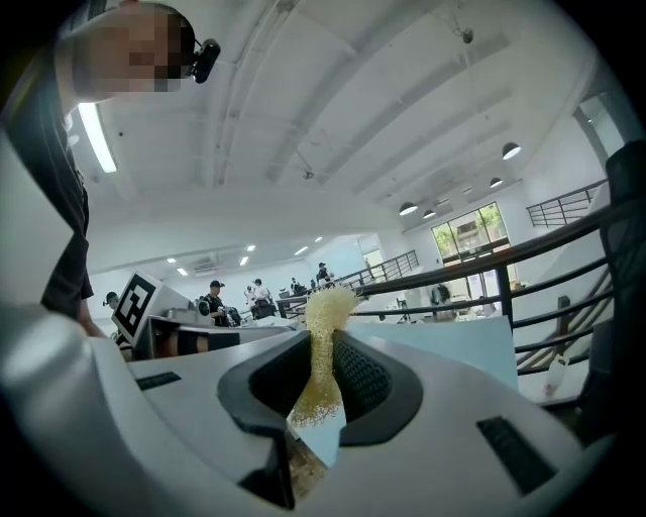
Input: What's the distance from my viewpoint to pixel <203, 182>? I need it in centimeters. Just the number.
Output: 234
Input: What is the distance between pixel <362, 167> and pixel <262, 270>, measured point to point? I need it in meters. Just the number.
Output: 5.26
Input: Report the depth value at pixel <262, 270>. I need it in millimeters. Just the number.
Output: 6120
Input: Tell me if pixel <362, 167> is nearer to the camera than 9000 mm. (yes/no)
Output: yes
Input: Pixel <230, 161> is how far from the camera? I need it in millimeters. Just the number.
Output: 2079
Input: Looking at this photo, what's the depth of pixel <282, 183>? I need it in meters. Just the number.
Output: 3.48
